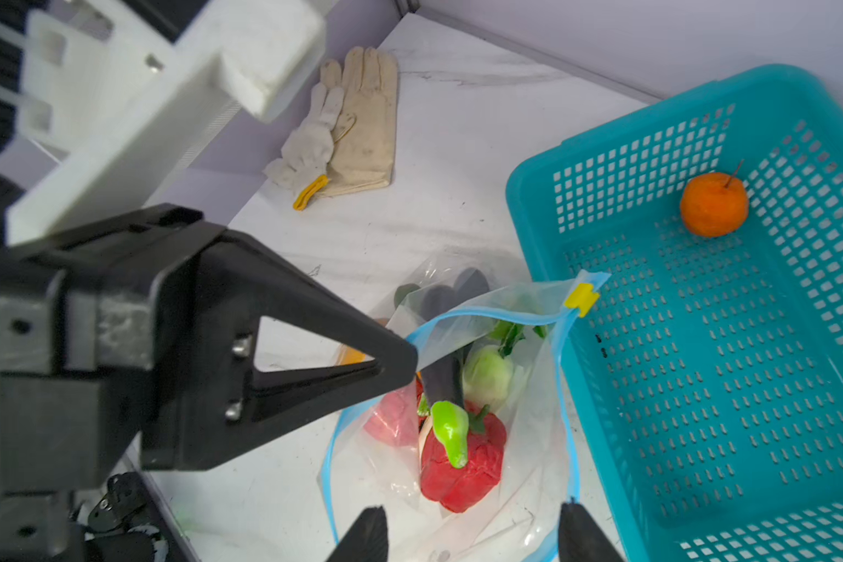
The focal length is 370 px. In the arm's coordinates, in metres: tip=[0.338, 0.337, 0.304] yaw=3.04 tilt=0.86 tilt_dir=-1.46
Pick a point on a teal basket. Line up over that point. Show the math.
Teal basket: at (779, 361)
Going straight down, the gripper lands at: (538, 480)
Gap right in the picture ~ 0.225 m
Gap up in the picture ~ 0.093 m
Picture right, in the arm's axes = (cos(yaw), sin(yaw)) = (cos(3.04), sin(3.04)) = (-0.995, 0.101)
Picture up, in the arm's axes = (-sin(yaw), cos(yaw)) = (-0.101, -0.995)
Move = gap right * picture right + gap up * picture up = 0.225 * (-0.995, 0.101) + 0.093 * (-0.101, -0.995) = (-0.233, -0.070) m
Target = tip + move = (0.338, 0.337) + (-0.233, -0.070) = (0.105, 0.267) m
Distance to move = sqrt((-0.233)**2 + (-0.070)**2) = 0.243 m
Lined up before moving (within 0.02 m)? 0.243 >= 0.02, so no
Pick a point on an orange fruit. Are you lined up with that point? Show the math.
Orange fruit: at (713, 205)
Going straight down, the gripper lands at: (538, 480)
Gap right in the picture ~ 0.186 m
Gap up in the picture ~ 0.226 m
Picture right, in the arm's axes = (cos(yaw), sin(yaw)) = (cos(3.04), sin(3.04)) = (-0.995, 0.101)
Picture up, in the arm's axes = (-sin(yaw), cos(yaw)) = (-0.101, -0.995)
Move = gap right * picture right + gap up * picture up = 0.186 * (-0.995, 0.101) + 0.226 * (-0.101, -0.995) = (-0.208, -0.206) m
Target = tip + move = (0.338, 0.337) + (-0.208, -0.206) = (0.130, 0.131) m
Distance to move = sqrt((-0.208)**2 + (-0.206)**2) = 0.293 m
Lined up (within 0.02 m)? 0.293 >= 0.02, so no
